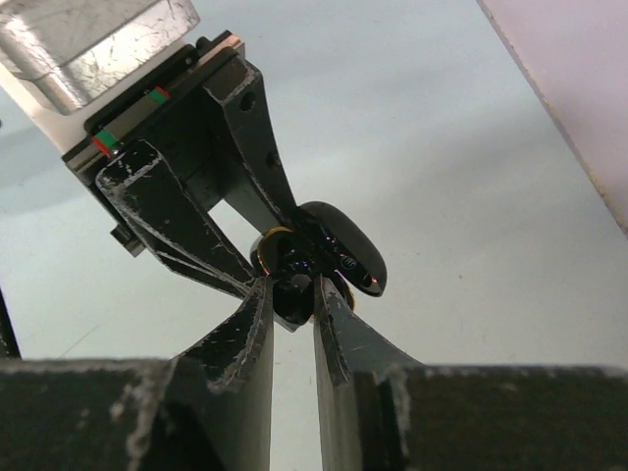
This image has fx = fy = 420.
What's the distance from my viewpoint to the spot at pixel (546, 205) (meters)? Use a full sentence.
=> The distance between the lens and the spot at pixel (546, 205) is 0.557 m.
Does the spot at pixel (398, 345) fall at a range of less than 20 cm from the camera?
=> No.
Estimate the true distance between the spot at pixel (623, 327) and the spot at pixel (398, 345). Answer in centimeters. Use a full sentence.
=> distance from the spot at pixel (623, 327) to the spot at pixel (398, 345) is roughly 29.5 cm
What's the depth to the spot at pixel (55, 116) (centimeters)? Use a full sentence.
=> The spot at pixel (55, 116) lies at roughly 12.8 cm from the camera.
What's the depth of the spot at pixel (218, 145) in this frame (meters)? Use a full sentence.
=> Along the camera's viewing axis, the spot at pixel (218, 145) is 0.180 m out.
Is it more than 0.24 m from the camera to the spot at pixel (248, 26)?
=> Yes.
